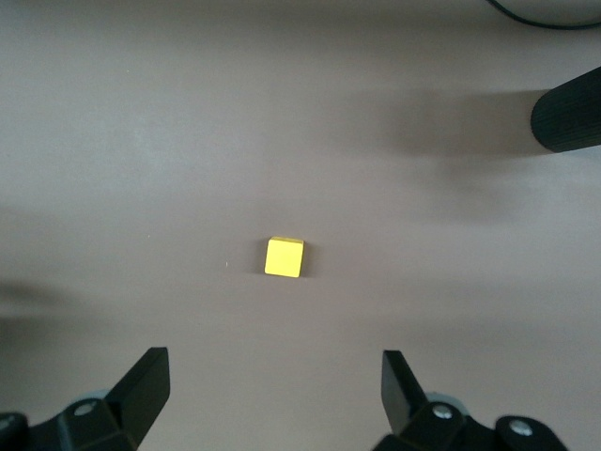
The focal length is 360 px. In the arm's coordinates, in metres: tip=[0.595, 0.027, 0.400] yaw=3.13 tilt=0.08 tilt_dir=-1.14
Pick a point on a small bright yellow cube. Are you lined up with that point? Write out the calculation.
Small bright yellow cube: at (285, 251)
Going straight down, the gripper lands at: (301, 257)
Offset right in the image ≈ -0.023 m
Offset up in the image ≈ 0.009 m
Image right, in the arm's axes = (cos(yaw), sin(yaw)) = (cos(3.13), sin(3.13)) = (-1.000, 0.012)
Image up, in the arm's axes = (-sin(yaw), cos(yaw)) = (-0.012, -1.000)
Move = offset right × image right + offset up × image up = -0.023 × (-1.000, 0.012) + 0.009 × (-0.012, -1.000) = (0.023, -0.009) m
New position = tip + move = (0.595, 0.027) + (0.023, -0.009) = (0.618, 0.018) m
Length of the move = √(0.023² + (-0.009)²) = 0.025 m
Lined up (within 0.02 m)? 0.025 ≥ 0.02, so no
